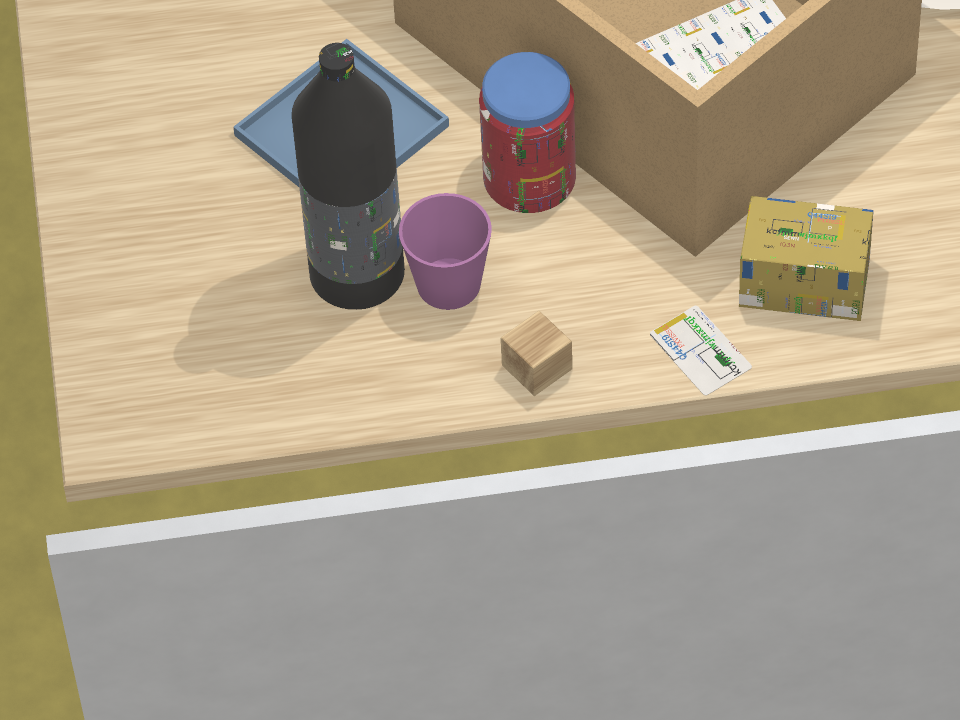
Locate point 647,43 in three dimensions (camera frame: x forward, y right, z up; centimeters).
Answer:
(388.5, 15.9, 30.1)

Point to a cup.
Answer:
[446,248]

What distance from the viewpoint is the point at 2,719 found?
14.924 feet

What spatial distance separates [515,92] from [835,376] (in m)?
0.386

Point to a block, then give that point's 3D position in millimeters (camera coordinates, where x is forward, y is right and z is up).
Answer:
(536, 353), at (3645, 50, 6)

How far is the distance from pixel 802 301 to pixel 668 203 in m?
0.153

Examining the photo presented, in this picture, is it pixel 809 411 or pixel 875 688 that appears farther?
pixel 809 411

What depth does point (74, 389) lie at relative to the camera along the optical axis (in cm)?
369.4

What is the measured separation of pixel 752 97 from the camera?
3.644 metres

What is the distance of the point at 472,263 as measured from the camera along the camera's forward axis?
12.034 feet

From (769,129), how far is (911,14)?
19.1 centimetres

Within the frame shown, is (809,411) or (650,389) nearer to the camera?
(650,389)

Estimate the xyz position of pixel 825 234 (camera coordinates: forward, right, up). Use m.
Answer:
(3.673, 0.310, 0.113)

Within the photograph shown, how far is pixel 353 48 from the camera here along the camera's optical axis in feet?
12.779

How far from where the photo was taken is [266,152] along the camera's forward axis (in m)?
3.826

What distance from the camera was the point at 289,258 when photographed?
3.771 meters

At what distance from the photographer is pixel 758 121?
368.3 cm

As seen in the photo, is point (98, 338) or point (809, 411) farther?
point (809, 411)

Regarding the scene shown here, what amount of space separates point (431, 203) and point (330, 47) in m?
0.248
